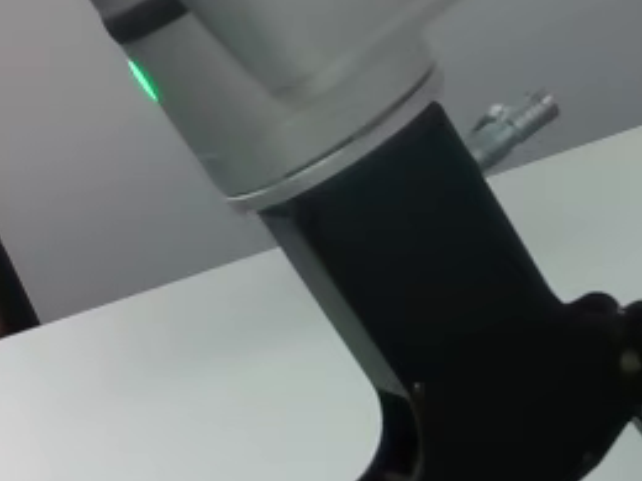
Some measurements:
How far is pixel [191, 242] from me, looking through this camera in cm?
From where the picture was taken, pixel [191, 242] is about 85.0cm away.
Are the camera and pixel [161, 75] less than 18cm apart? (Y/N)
N.
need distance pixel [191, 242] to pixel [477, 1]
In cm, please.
Straight-line distance, pixel [191, 242] to pixel [477, 1]: 20.8cm.
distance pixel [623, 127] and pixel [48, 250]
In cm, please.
From pixel [623, 127] to pixel [48, 250] it is 33.3cm.
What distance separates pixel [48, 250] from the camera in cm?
The distance between the camera and pixel [48, 250] comes out to 84.0cm.
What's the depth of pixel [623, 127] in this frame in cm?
Along the camera's viewing axis, pixel [623, 127] is 86.3cm out.
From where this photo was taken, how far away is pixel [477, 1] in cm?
The distance from the camera to pixel [477, 1] is 82.1cm.
